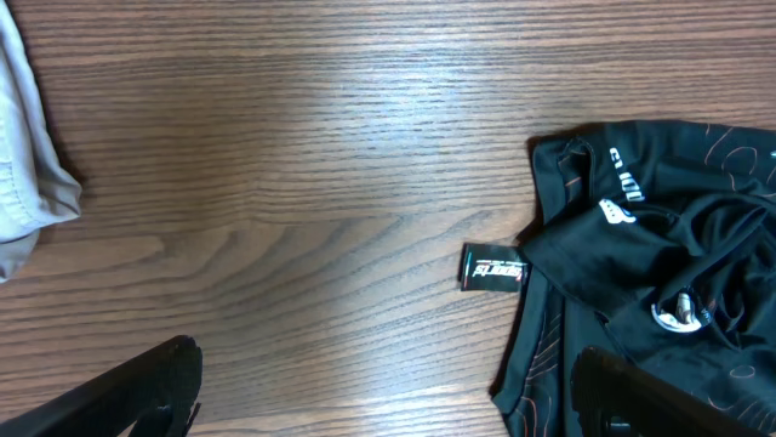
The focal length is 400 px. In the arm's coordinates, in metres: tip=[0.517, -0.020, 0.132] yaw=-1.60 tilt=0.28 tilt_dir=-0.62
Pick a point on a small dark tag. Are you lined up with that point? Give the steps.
Small dark tag: at (494, 268)
Going straight down, the gripper lands at: (349, 225)
Offset right in the image ~ 0.090 m
Offset up in the image ~ -0.030 m
Image right, in the arm's axes = (cos(yaw), sin(yaw)) = (cos(-1.60), sin(-1.60)) = (-0.029, -1.000)
Image up, in the arm's axes = (-sin(yaw), cos(yaw)) = (1.000, -0.029)
Move = offset right * image right + offset up * image up = 0.090 * (-0.029, -1.000) + (-0.030) * (1.000, -0.029) = (-0.033, -0.089) m
Target = tip + move = (0.517, -0.020) + (-0.033, -0.089) = (0.484, -0.109) m
Distance to move = sqrt((-0.033)**2 + (-0.089)**2) = 0.095 m
Lined up (within 0.02 m)? 0.095 >= 0.02, so no
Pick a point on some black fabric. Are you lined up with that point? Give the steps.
Black fabric: at (677, 237)
Going straight down, the gripper lands at: (349, 225)
Offset right in the image ~ 0.185 m
Offset up in the image ~ -0.004 m
Image right, in the arm's axes = (cos(yaw), sin(yaw)) = (cos(-1.60), sin(-1.60)) = (-0.029, -1.000)
Image up, in the arm's axes = (-sin(yaw), cos(yaw)) = (1.000, -0.029)
Move = offset right * image right + offset up * image up = 0.185 * (-0.029, -1.000) + (-0.004) * (1.000, -0.029) = (-0.009, -0.185) m
Target = tip + move = (0.517, -0.020) + (-0.009, -0.185) = (0.508, -0.205) m
Distance to move = sqrt((-0.009)**2 + (-0.185)**2) = 0.185 m
Lined up (within 0.02 m)? 0.185 >= 0.02, so no
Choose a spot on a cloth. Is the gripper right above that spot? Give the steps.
Cloth: at (39, 188)
Going straight down, the gripper lands at: (349, 225)
Offset right in the image ~ -0.138 m
Offset up in the image ~ 0.027 m
Image right, in the arm's axes = (cos(yaw), sin(yaw)) = (cos(-1.60), sin(-1.60)) = (-0.029, -1.000)
Image up, in the arm's axes = (-sin(yaw), cos(yaw)) = (1.000, -0.029)
Move = offset right * image right + offset up * image up = -0.138 * (-0.029, -1.000) + 0.027 * (1.000, -0.029) = (0.031, 0.137) m
Target = tip + move = (0.517, -0.020) + (0.031, 0.137) = (0.548, 0.117) m
Distance to move = sqrt(0.031**2 + 0.137**2) = 0.140 m
Lined up (within 0.02 m)? 0.140 >= 0.02, so no
